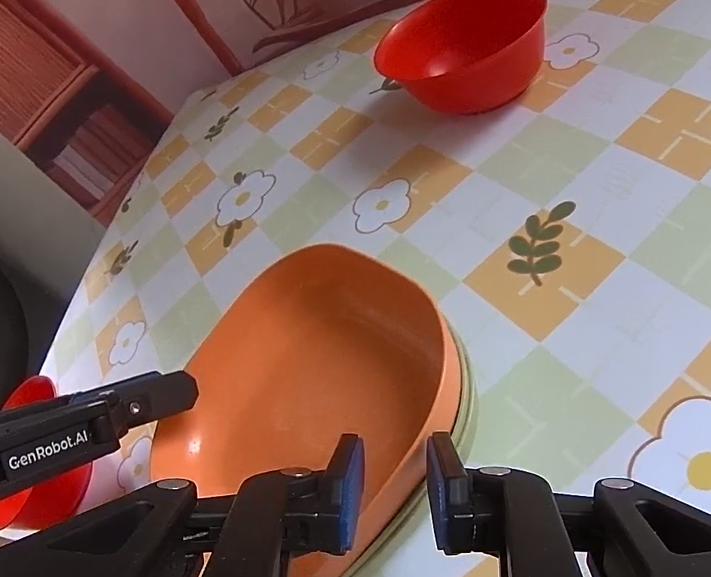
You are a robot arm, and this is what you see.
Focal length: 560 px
depth of the point at <7, 365> ... 121.7 cm
the point at <64, 283> depth estimate ... 146.1 cm
Euclidean the point at <493, 389>–the point at <212, 314> ... 20.9 cm
lens-to-point at <493, 389> distance ... 23.1 cm
